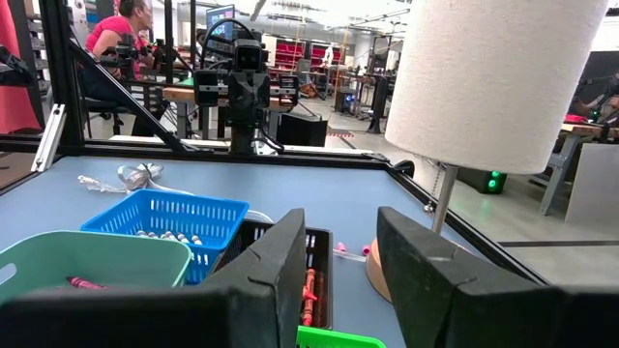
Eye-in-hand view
| forward reach from fingertips to the black tray @ (x=319, y=243) | 8.9 inches |
| the black tray @ (x=319, y=243) vertical offset from gripper line, gripper frame | Down 6.0 inches |
| lateral move to align with the green tray @ (x=117, y=260) | Left 8.1 inches |
| Image up/down needed from the tool axis for the green tray @ (x=117, y=260) | Down |
